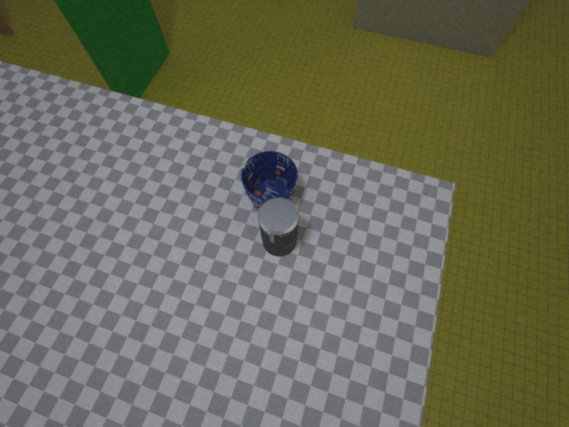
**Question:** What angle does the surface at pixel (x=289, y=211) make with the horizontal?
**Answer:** approximately 0 deg

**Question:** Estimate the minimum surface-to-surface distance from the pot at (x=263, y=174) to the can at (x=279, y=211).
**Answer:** approximately 12 mm

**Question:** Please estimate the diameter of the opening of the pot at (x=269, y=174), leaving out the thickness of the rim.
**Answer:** approximately 97 mm

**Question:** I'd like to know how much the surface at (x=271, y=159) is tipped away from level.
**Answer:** approximately 84 deg

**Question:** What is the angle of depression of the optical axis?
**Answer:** approximately 65 deg

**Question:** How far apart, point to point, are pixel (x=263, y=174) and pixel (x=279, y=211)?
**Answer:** approximately 165 mm

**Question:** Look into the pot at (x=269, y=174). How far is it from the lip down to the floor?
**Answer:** approximately 83 mm

